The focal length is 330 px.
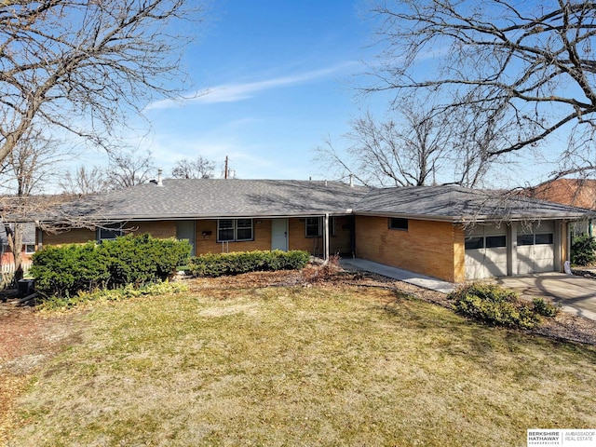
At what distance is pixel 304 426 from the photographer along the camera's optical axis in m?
3.89

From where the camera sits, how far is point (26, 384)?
15.9 feet

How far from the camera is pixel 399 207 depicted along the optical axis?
45.4 ft

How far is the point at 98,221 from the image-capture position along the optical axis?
10.7m

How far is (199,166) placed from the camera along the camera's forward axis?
4653 centimetres

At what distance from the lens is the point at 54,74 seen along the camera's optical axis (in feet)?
22.2

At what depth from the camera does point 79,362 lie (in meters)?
5.58

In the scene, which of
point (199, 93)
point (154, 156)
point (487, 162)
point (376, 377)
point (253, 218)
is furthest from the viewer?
point (154, 156)

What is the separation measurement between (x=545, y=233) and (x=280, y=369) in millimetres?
12936

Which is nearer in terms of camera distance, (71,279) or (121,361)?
(121,361)

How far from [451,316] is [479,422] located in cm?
446

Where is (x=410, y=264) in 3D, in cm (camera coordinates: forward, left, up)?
(1324, -450, -163)

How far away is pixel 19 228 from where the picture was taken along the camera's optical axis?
1716 centimetres

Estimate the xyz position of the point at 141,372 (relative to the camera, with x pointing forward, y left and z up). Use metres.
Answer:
(5.23, 2.49, -2.37)

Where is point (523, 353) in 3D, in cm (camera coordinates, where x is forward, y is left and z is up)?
(591, -405, -233)

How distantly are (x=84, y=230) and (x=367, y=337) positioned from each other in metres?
11.0

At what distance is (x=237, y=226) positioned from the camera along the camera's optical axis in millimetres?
15312

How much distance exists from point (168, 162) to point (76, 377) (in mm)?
41746

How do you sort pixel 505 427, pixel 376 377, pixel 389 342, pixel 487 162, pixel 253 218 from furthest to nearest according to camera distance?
pixel 253 218
pixel 487 162
pixel 389 342
pixel 376 377
pixel 505 427

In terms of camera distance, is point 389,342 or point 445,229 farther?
point 445,229

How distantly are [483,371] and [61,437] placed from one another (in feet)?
19.1

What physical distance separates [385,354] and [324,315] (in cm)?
242
